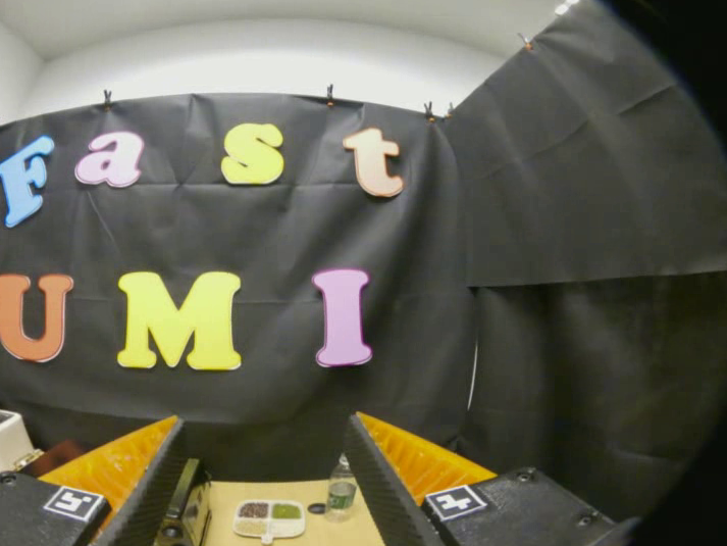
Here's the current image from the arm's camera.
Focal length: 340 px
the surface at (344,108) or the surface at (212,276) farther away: the surface at (344,108)
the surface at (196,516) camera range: 39cm
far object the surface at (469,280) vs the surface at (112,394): the surface at (469,280)
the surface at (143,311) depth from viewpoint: 75cm
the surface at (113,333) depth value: 70cm
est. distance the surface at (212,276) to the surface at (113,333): 36cm
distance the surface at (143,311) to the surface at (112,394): 31cm
